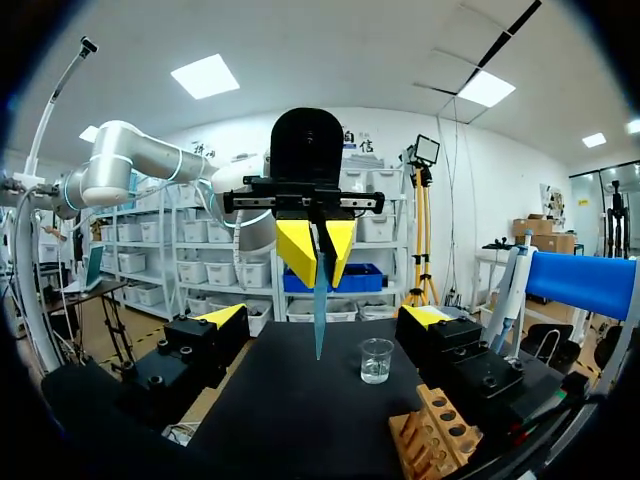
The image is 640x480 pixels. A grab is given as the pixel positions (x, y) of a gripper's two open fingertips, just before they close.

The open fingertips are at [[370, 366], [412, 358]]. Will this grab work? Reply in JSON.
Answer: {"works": false, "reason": "finger_hits_object"}

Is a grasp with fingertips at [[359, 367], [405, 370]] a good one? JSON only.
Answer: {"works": false, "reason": "slips"}

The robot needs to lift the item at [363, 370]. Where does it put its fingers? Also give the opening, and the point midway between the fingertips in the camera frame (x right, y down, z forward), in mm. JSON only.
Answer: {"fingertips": [[354, 357], [397, 358]], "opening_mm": 87, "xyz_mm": [103, 250, 360]}

